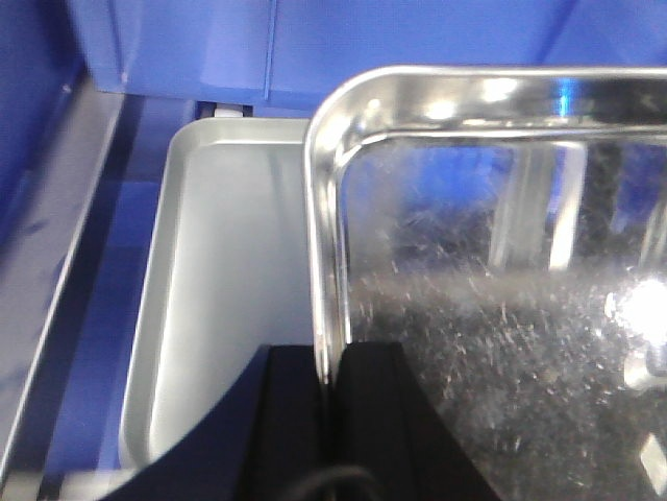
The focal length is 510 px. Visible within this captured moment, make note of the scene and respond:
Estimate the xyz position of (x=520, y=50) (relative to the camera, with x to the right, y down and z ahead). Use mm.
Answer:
(138, -123, 360)

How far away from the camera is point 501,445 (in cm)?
15.1

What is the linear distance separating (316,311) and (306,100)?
0.892 ft

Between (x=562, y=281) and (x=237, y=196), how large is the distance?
0.672 feet

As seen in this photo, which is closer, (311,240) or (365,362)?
(365,362)

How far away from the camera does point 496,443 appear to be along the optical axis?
0.496ft

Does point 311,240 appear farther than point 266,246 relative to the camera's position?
No

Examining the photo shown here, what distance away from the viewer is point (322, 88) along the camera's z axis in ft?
1.19

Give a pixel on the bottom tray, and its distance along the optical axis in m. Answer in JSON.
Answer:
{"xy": [229, 270], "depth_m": 0.295}

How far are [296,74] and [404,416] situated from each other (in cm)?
30.4

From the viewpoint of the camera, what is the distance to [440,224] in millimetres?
188

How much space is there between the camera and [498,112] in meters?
0.20

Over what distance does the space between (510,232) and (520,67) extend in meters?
0.06

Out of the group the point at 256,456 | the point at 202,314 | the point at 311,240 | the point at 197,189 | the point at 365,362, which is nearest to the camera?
the point at 256,456

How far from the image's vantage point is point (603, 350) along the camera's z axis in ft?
0.56

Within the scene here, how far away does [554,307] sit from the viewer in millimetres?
178

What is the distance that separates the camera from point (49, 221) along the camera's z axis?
0.935 ft

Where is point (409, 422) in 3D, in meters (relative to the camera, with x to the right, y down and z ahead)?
(0.014, 0.031, 0.081)
